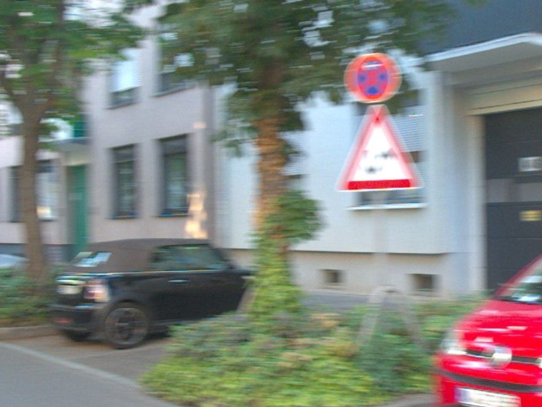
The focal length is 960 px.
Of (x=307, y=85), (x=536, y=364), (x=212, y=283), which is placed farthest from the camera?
(x=212, y=283)

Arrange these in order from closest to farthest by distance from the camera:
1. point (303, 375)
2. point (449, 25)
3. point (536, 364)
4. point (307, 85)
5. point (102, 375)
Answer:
point (536, 364)
point (303, 375)
point (307, 85)
point (102, 375)
point (449, 25)

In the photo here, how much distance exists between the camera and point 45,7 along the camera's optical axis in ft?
53.0

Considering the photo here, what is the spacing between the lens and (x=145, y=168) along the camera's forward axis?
86.6 feet

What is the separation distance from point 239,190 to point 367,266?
4865 millimetres

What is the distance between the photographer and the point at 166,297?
13.8 meters

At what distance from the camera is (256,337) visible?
29.6 feet

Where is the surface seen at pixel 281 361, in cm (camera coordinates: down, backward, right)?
(128, -821, 9)

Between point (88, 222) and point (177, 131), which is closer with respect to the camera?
point (177, 131)

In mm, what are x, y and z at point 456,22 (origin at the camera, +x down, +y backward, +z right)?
(-2262, -12489, 2419)

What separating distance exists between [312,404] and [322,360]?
1.43 ft

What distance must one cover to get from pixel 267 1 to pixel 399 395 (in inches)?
143

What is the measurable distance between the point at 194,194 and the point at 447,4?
10344 millimetres

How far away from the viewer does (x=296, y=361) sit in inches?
316

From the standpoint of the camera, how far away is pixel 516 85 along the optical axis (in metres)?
15.4

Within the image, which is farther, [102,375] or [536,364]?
[102,375]

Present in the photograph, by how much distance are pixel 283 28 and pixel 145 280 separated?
15.8 ft

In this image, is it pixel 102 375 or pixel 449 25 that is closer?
pixel 102 375

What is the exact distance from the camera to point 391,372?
26.2 ft

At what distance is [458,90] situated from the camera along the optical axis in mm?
16120

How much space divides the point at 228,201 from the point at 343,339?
14388 millimetres

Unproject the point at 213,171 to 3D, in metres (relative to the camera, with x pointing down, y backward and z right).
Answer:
(-0.72, -23.01, -1.33)

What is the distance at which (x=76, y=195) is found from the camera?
32.1 meters
